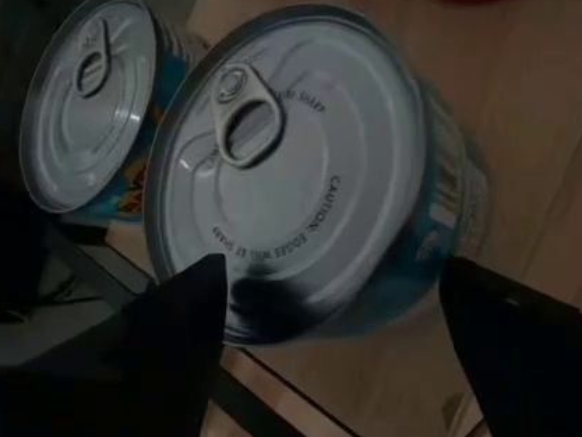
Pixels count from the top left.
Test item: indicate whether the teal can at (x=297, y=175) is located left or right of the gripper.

left

